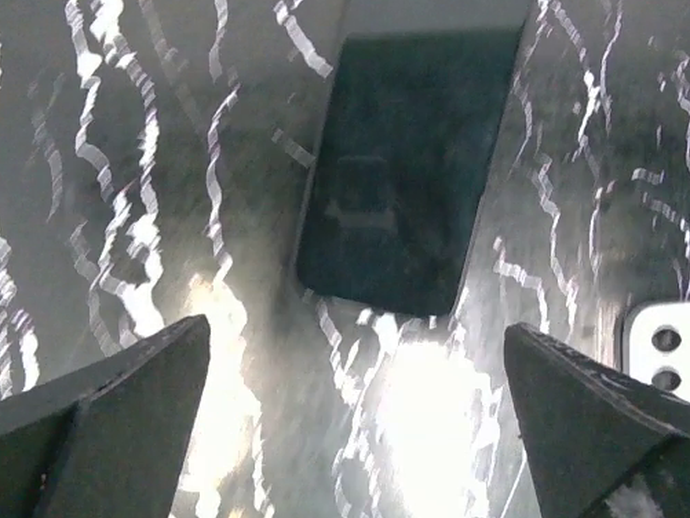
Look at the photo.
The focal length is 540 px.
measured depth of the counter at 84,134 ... 22.1 cm
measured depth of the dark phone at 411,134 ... 21.9 cm
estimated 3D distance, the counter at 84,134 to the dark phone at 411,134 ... 13.3 cm
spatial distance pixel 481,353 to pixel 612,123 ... 11.1 cm
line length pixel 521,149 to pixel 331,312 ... 10.4 cm
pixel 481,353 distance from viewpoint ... 23.0 cm
